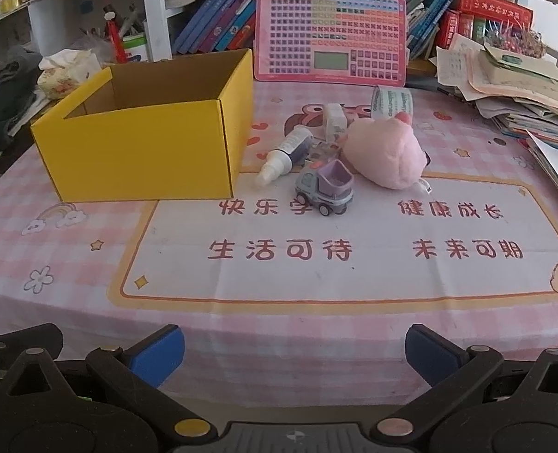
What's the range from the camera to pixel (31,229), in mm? 364 mm
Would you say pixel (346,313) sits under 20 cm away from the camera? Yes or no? No
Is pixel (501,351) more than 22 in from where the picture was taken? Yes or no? No
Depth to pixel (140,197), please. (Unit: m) 0.385 m
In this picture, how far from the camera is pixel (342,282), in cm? 29.6 cm
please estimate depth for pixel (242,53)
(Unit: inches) 18.2 in
